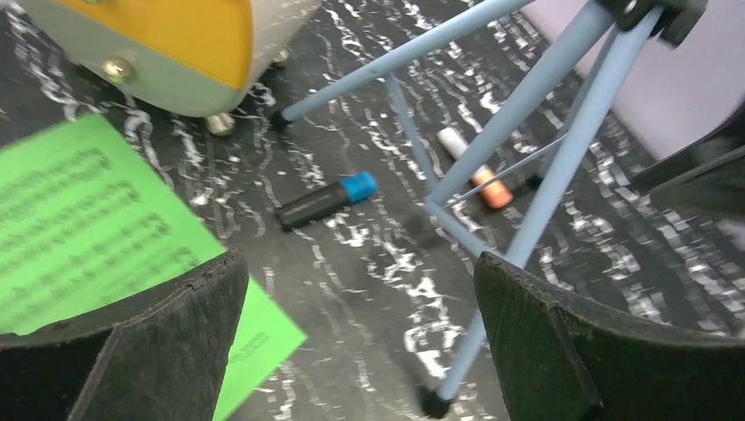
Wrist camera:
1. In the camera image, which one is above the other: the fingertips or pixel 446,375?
The fingertips appear above pixel 446,375 in the camera image.
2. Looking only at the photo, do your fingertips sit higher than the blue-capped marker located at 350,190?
No.
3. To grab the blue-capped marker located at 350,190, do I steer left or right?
Going by the photo, left.
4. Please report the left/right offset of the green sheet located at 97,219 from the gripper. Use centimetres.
Probably 22.5 centimetres left.
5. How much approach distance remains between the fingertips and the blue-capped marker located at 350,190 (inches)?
The blue-capped marker located at 350,190 is 7.2 inches ahead.
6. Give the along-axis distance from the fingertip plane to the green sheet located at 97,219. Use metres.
Around 0.118 metres forward.
